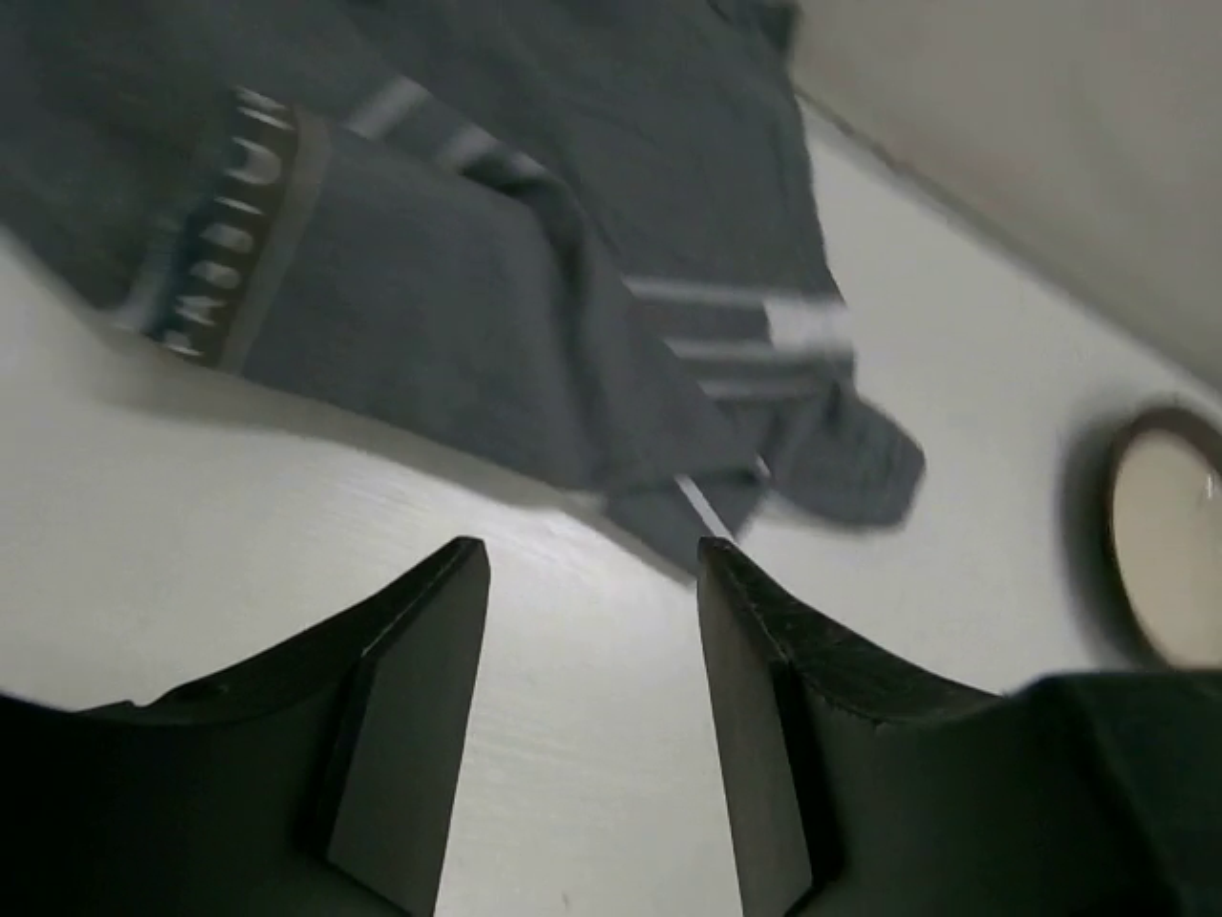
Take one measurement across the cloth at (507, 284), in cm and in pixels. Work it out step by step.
Physical size ≈ 37.7 cm
Edges: (73, 284), (833, 284)
Size in pixels = 833 - 73 = 760 px
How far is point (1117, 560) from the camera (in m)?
0.52
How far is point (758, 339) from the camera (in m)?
0.41
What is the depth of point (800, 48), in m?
0.45
